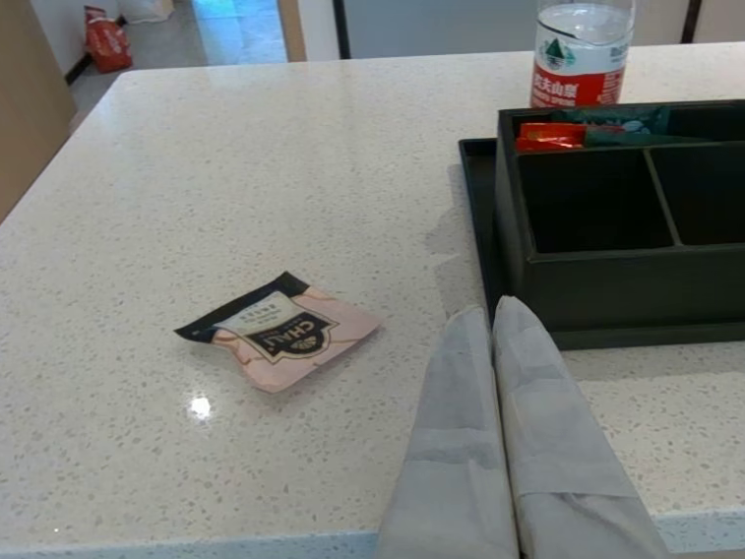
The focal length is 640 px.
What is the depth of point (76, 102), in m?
2.70
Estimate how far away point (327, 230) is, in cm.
46.4
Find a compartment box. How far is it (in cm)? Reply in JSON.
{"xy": [654, 234], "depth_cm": 34.7}
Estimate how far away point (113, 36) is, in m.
2.95
